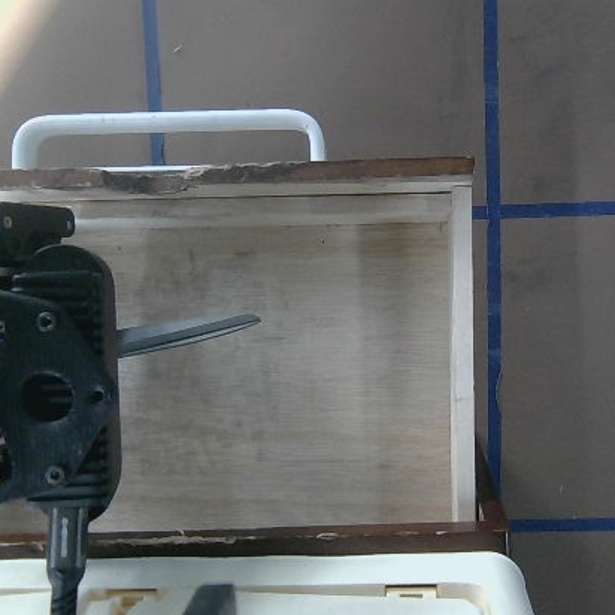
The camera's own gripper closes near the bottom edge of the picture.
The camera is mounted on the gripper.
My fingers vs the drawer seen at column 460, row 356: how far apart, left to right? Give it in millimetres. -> 22 millimetres right.
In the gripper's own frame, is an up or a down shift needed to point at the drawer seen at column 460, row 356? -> Up.
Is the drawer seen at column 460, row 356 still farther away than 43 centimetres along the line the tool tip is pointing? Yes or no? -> No.
